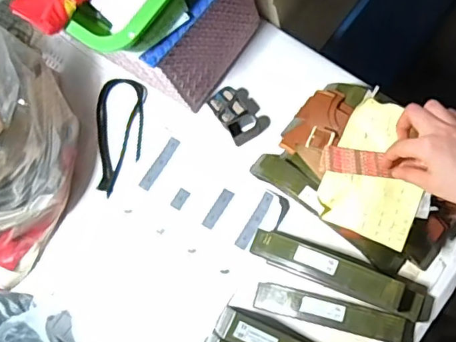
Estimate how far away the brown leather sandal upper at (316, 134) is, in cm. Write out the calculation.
Opposite edges: (341, 93), (307, 166)
Real size ≈ 9.6 cm
Size in the image = √((341 - 307)² + (166 - 93)²) = 81 px
Focal length ≈ 530 px
Depth = focal length × real size / size in the image = 530 × 9.6 / 81 = 62.8 cm
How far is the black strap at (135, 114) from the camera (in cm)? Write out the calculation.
Opposite edges: (119, 78), (109, 197)
Real size ≈ 15.9 cm
Size in the image = √((119 - 109)² + (197 - 78)²) = 119 px
Depth = focal length × real size / size in the image = 530 × 15.9 / 119 = 70.8 cm
